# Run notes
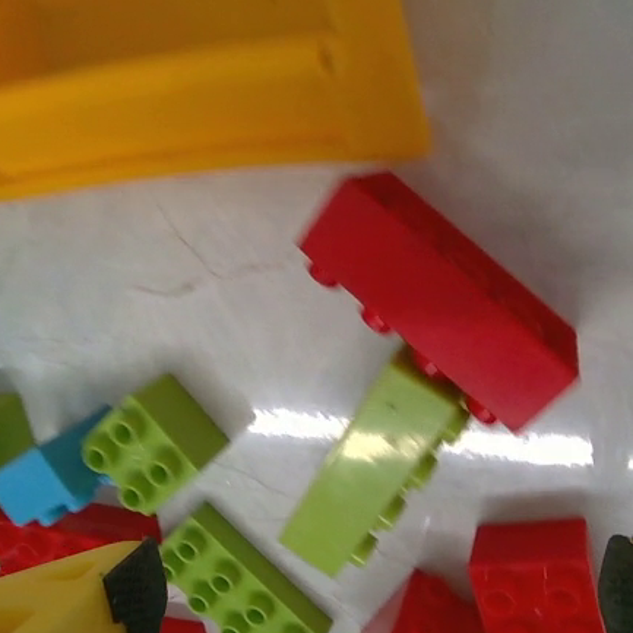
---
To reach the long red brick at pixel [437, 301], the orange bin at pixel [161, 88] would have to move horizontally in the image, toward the right.
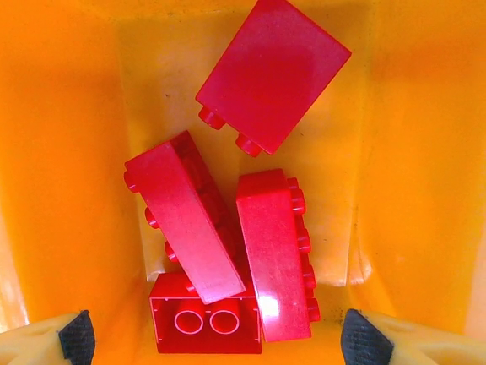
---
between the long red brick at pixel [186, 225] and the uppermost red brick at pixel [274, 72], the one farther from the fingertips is the uppermost red brick.
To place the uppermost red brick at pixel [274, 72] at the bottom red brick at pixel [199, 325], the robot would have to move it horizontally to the left in the image.
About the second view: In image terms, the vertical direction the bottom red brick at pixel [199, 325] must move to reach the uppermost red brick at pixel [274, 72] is up.
